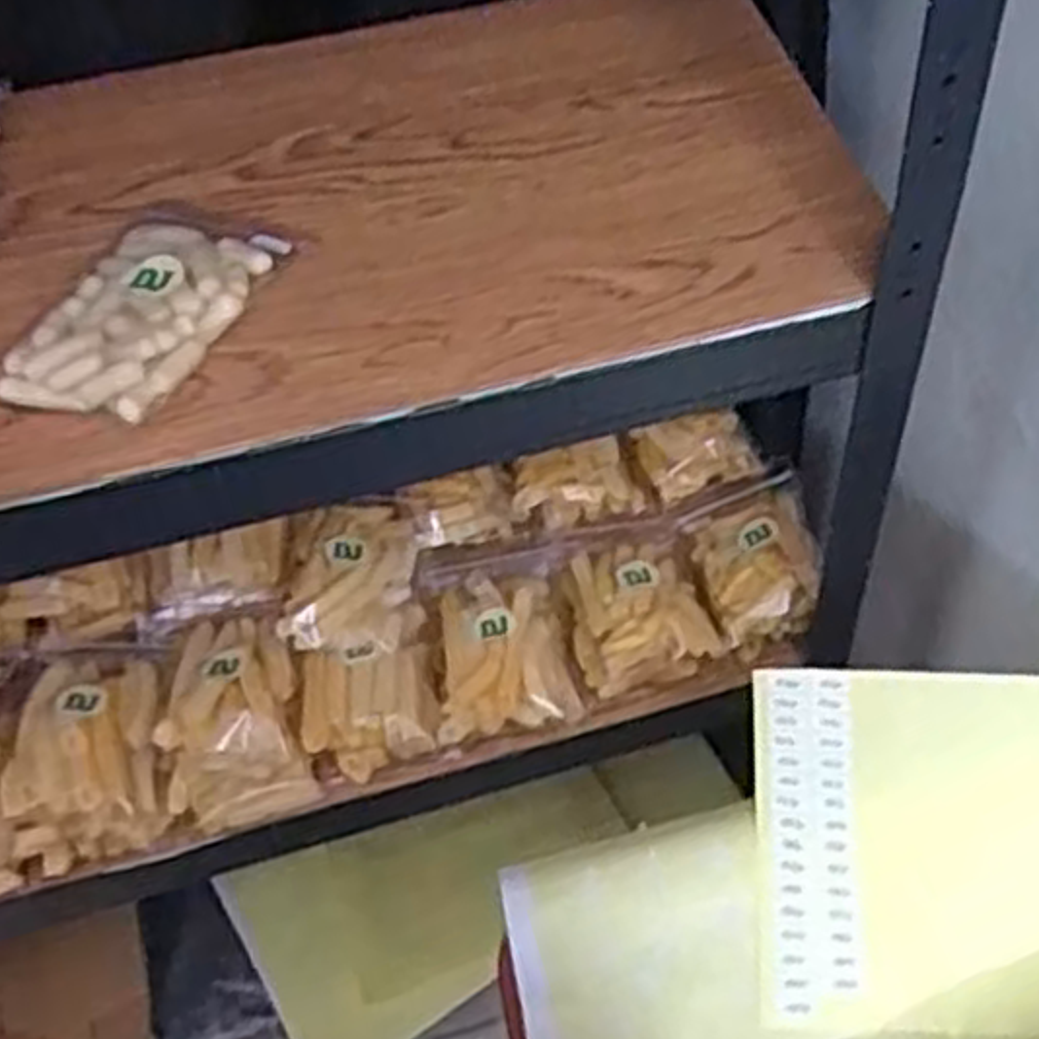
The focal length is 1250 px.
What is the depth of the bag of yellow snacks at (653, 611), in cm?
86.5
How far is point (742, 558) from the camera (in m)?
0.85
